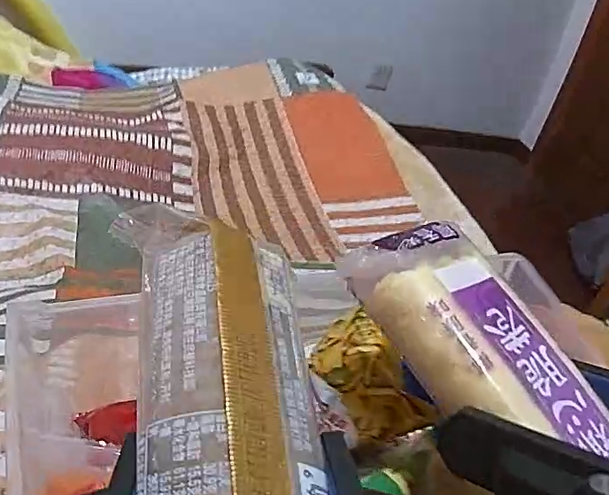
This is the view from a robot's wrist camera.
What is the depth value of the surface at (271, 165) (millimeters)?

Approximately 576 mm

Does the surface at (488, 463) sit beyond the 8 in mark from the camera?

No

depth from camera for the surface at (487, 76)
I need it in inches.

Approximately 79.5 in

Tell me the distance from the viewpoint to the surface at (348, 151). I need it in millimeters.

Approximately 596 mm

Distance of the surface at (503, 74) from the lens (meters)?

Approximately 2.050 m

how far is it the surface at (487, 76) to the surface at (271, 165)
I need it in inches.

Approximately 68.6 in

